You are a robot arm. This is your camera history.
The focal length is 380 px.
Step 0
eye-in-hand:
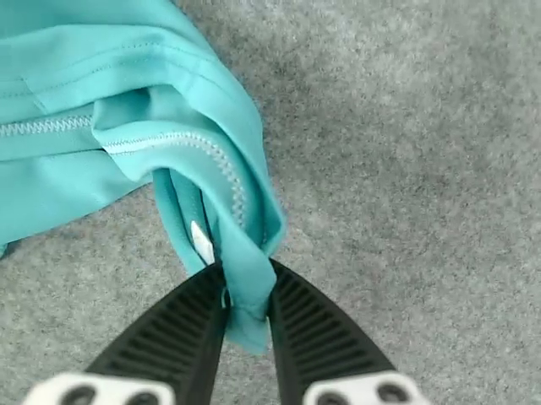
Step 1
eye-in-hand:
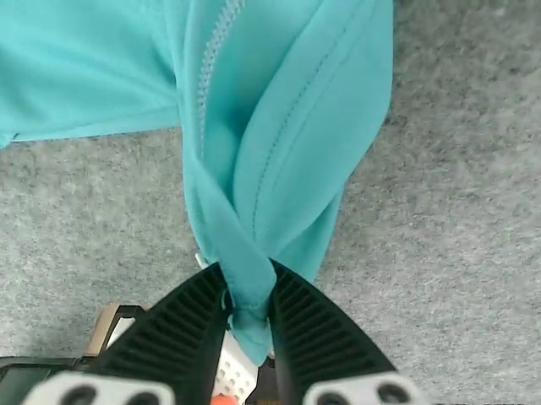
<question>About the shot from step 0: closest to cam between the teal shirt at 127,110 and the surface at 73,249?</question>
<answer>The teal shirt at 127,110</answer>
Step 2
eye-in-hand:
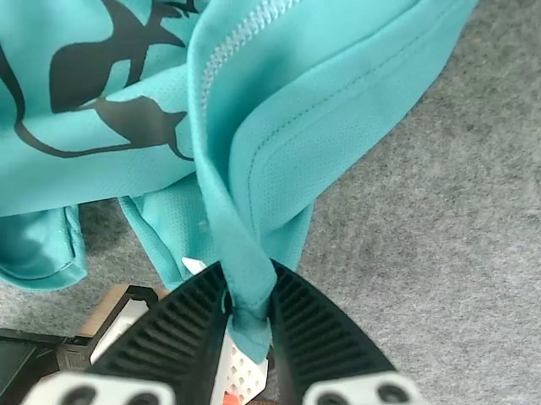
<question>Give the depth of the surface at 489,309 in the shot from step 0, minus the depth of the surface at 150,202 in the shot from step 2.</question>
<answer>10.0 centimetres</answer>
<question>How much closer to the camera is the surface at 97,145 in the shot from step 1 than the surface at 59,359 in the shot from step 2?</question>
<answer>6.3 centimetres</answer>
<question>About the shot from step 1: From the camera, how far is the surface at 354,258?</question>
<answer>21.9 centimetres</answer>
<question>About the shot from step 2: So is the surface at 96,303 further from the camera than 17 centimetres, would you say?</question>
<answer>Yes</answer>
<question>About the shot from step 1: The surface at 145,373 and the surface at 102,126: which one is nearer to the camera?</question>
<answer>The surface at 145,373</answer>
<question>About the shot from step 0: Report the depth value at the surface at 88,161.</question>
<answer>19.1 centimetres</answer>
